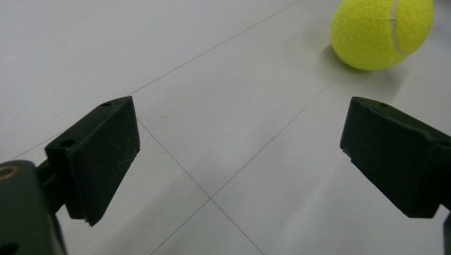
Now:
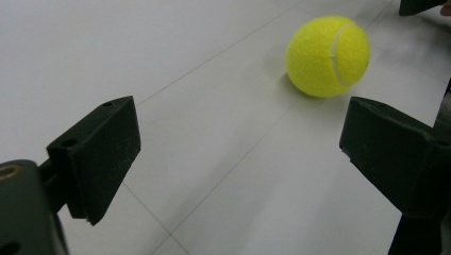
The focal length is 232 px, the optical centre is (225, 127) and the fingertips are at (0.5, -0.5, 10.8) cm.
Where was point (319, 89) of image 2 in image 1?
[370, 59]
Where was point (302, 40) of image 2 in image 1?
[355, 3]
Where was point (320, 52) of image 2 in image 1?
[377, 14]
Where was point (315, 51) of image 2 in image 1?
[370, 13]
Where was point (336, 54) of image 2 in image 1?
[396, 16]
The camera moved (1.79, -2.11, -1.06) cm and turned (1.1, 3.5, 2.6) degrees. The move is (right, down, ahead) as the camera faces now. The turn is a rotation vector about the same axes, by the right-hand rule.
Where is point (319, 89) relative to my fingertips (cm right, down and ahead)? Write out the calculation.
Match in image 1: (370, 59)
Lens distortion: small
Corrected for the turn = (370, 59) rotated by (-1.1, -3.5, -2.6) degrees = (347, 60)
Parallax in y = 60 - 89 = -29 px
Pixels from centre = 60 - 127 = -67 px
Depth = (focal length × move down - pixels from centre × move ahead) / parallax = (232 × (-2.11) - (-67) × (-1.06)) / (-29) = (-489.52 - 71.02) / (-29) = -560.54 / (-29) = 19.3 cm
Right of the camera = (x - centre x) × depth / focal length = (319 - 225) × 19.3 / 232 = 7.8 cm
Down from the camera = (y - centre y) × depth / focal length = (89 - 127) × 19.3 / 232 = -3.2 cm
Offset = (right, down, depth) - fingertips = (7.8, -3.2, 19.3) - (0.5, -0.5, 10.8) = (7.3, -2.7, 8.5) cm
Between the fingers? no
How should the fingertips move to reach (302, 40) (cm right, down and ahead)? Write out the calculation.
Match in image 1: (355, 3)
Lens distortion: small
Corrected for the turn = (355, 3) rotated by (-1.1, -3.5, -2.6) degrees = (330, 7)
Parallax in y = 7 - 40 = -33 px
Pixels from centre = 7 - 127 = -120 px
Depth = (focal length × move down - pixels from centre × move ahead) / parallax = (232 × (-2.11) - (-120) × (-1.06)) / (-33) = (-489.52 - 127.2) / (-33) = -616.72 / (-33) = 18.7 cm
Right of the camera = (x - centre x) × depth / focal length = (302 - 225) × 18.7 / 232 = 6.2 cm
Down from the camera = (y - centre y) × depth / focal length = (40 - 127) × 18.7 / 232 = -7.0 cm
Offset = (right, down, depth) - fingertips = (6.2, -7.0, 18.7) - (0.5, -0.5, 10.8) = (5.7, -6.5, 7.9) cm
Between the fingers? no
